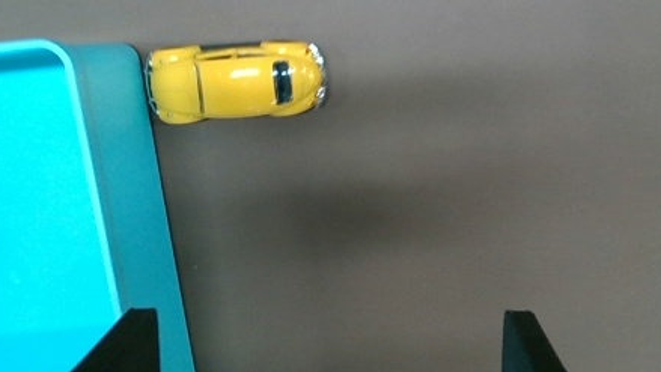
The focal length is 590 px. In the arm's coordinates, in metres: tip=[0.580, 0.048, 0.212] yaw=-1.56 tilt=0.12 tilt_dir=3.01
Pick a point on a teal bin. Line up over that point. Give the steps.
Teal bin: pixel (26, 223)
Going straight down, the gripper lands at: (360, 128)
Offset right in the image: about -0.231 m
Offset up in the image: about -0.064 m
Image right, in the arm's axes = (cos(yaw), sin(yaw)) = (cos(-1.56), sin(-1.56)) = (0.011, -1.000)
Image up, in the arm's axes = (-sin(yaw), cos(yaw)) = (1.000, 0.011)
Move = offset right * image right + offset up * image up = -0.231 * (0.011, -1.000) + (-0.064) * (1.000, 0.011) = (-0.067, 0.230) m
Target = tip + move = (0.580, 0.048) + (-0.067, 0.230) = (0.513, 0.278) m
Distance to move = sqrt((-0.067)^2 + 0.230^2) = 0.240 m
Lined up before the move (within 0.02 m)? 0.240 >= 0.02, so no
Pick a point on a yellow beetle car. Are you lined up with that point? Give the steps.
Yellow beetle car: pixel (264, 77)
Going straight down, the gripper lands at: (360, 128)
Offset right in the image: about -0.056 m
Offset up in the image: about 0.040 m
Image right, in the arm's axes = (cos(yaw), sin(yaw)) = (cos(-1.56), sin(-1.56)) = (0.011, -1.000)
Image up, in the arm's axes = (-sin(yaw), cos(yaw)) = (1.000, 0.011)
Move = offset right * image right + offset up * image up = -0.056 * (0.011, -1.000) + 0.040 * (1.000, 0.011) = (0.039, 0.056) m
Target = tip + move = (0.580, 0.048) + (0.039, 0.056) = (0.619, 0.104) m
Distance to move = sqrt(0.039^2 + 0.056^2) = 0.068 m
Lined up (within 0.02 m)? 0.068 >= 0.02, so no
